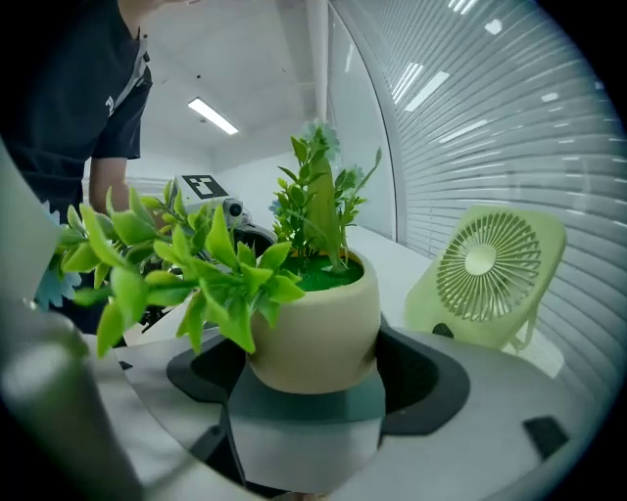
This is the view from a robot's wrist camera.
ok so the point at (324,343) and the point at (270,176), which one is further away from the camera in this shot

the point at (270,176)

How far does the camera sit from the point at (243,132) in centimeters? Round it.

211 cm

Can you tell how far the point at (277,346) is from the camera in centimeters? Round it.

7 cm

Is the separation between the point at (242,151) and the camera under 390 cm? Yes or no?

yes

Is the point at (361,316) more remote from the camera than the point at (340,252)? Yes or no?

no

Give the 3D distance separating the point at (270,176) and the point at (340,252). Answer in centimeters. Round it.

272 cm

